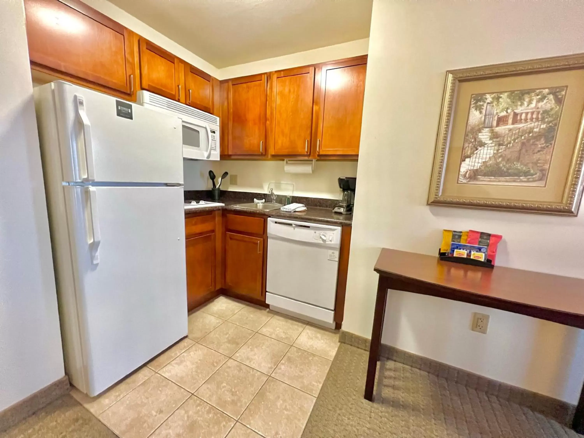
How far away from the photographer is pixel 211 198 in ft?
8.95

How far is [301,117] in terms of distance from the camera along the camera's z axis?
6.66 feet

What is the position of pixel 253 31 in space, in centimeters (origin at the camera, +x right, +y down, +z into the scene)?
(-32, -155, 187)

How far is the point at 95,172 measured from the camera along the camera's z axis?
3.49 ft

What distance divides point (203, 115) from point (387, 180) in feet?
5.76

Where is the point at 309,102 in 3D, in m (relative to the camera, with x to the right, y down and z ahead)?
(0.15, -1.02, 1.98)

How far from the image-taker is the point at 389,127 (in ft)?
4.58

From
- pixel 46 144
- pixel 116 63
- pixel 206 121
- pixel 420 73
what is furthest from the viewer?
pixel 206 121

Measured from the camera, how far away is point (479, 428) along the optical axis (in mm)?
1131

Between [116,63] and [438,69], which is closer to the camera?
[438,69]

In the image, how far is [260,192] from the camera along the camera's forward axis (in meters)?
2.64

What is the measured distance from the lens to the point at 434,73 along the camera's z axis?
49.7 inches

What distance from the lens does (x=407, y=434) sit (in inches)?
42.7

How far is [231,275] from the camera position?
2199 millimetres

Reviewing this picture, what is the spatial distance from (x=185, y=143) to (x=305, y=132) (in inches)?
41.6

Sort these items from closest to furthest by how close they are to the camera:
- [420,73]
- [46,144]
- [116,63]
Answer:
[46,144] → [420,73] → [116,63]

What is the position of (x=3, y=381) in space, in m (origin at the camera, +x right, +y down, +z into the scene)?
(-1.31, 0.74, 1.03)

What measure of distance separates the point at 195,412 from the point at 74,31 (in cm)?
224

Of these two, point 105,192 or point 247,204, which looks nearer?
point 105,192

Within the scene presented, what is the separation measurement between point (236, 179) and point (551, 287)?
2648 millimetres

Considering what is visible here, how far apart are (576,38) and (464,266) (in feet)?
3.73

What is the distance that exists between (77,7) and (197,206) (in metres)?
1.35

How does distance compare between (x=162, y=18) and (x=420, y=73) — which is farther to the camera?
(x=162, y=18)
